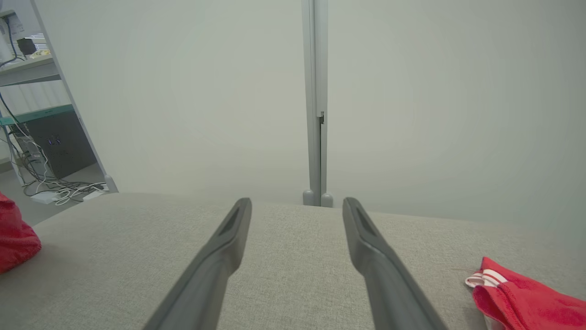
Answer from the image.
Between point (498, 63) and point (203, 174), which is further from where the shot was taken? point (203, 174)
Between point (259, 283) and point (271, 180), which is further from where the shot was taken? point (271, 180)
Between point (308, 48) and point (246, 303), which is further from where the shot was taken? point (308, 48)
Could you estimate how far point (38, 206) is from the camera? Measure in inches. 52.7
